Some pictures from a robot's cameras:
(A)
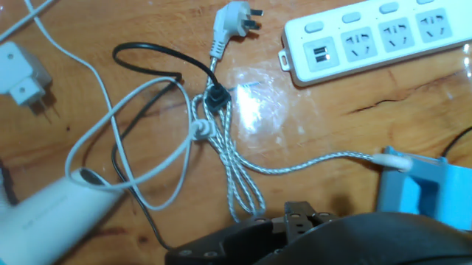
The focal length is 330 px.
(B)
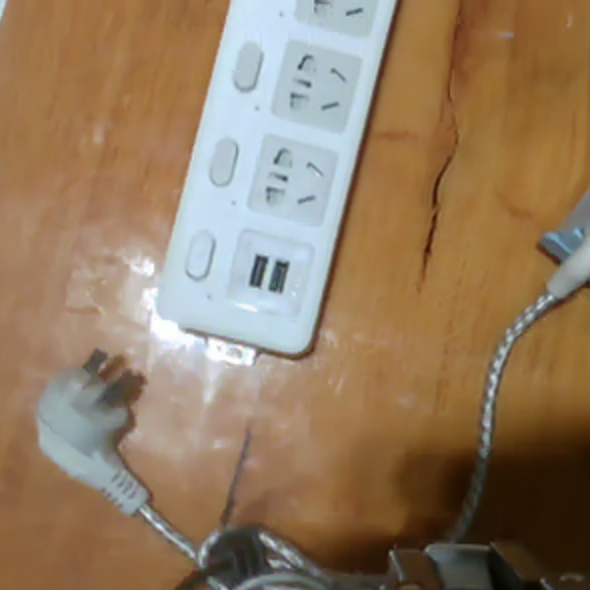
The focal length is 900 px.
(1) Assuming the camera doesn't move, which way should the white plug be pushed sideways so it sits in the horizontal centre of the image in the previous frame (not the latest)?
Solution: right
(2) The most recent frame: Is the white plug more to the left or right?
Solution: left
